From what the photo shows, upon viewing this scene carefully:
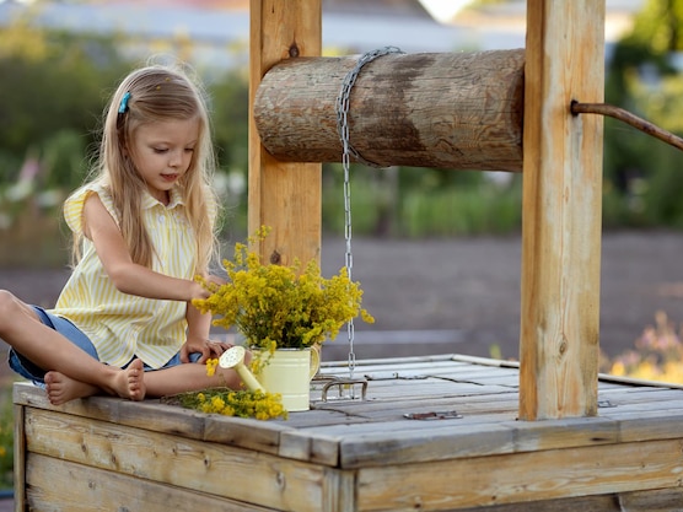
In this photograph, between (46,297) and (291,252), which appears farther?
(46,297)

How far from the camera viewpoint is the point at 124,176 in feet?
21.2

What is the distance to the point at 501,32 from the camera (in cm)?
3621

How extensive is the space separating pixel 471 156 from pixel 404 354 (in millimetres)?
7793

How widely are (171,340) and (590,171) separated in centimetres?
176

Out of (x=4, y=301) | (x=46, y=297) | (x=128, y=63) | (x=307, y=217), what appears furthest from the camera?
(x=128, y=63)

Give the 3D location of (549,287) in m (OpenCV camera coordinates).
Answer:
(0.53, 0.08, 5.39)

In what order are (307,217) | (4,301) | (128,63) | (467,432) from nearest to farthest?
(467,432), (4,301), (307,217), (128,63)

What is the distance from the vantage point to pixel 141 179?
6.52m

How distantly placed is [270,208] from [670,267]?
15.6 metres

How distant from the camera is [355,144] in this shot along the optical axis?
6.35m

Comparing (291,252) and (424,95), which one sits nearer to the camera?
(424,95)

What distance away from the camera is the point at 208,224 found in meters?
6.78

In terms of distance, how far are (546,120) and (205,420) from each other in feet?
3.78

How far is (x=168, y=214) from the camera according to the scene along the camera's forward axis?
21.8 feet

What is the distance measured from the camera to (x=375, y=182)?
26652mm

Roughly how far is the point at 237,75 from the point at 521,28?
20.7 m

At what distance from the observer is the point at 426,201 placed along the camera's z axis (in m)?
26.0

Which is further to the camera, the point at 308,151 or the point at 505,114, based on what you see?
the point at 308,151

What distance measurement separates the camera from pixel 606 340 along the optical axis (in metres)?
14.9

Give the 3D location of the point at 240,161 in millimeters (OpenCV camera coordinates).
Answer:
(-1165, -1087, 24359)

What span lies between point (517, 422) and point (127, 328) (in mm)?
1639

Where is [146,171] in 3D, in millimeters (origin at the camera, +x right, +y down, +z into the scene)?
(-592, -258, 6447)
